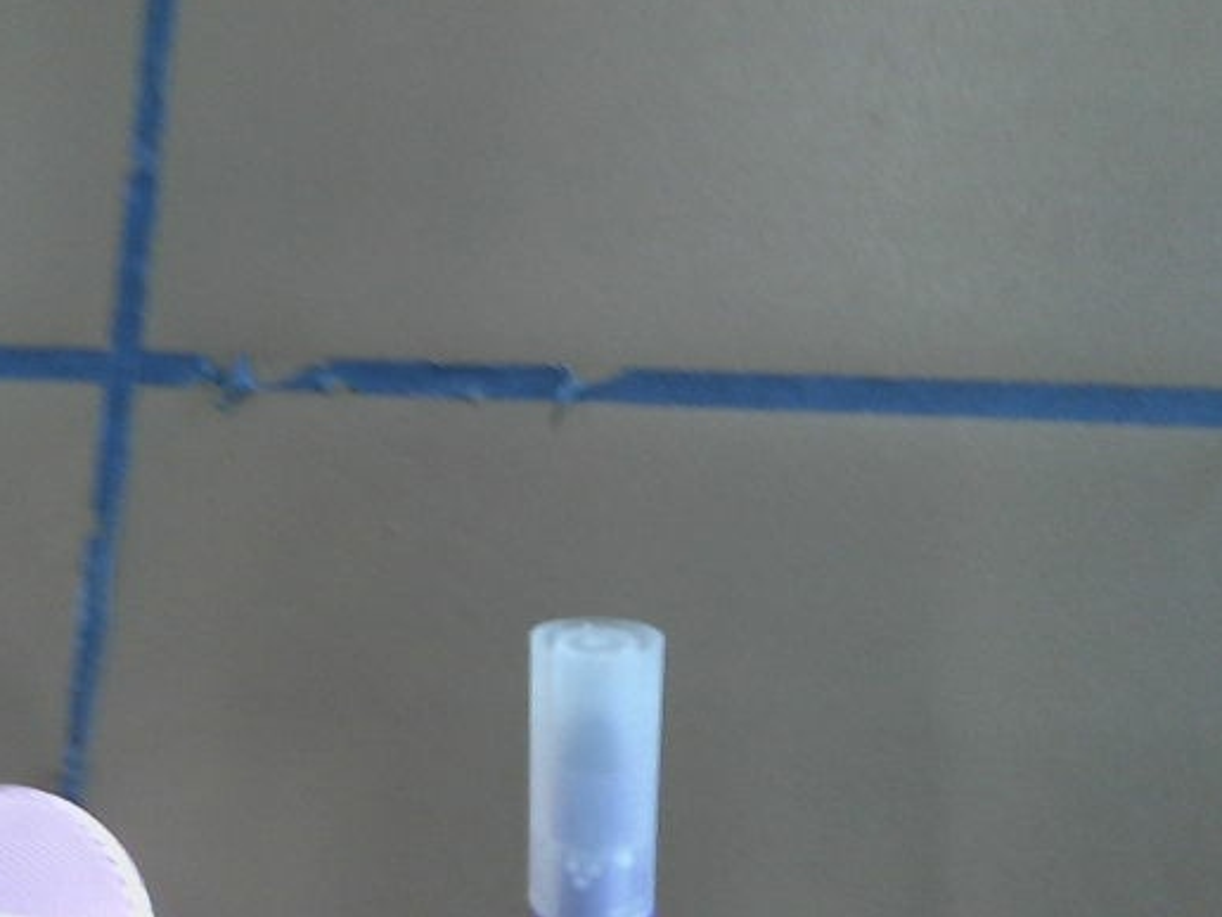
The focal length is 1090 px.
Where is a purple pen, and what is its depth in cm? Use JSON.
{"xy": [597, 669], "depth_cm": 12.8}
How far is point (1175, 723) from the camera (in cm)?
27.3
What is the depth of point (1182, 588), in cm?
28.0
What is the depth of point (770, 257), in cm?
31.7
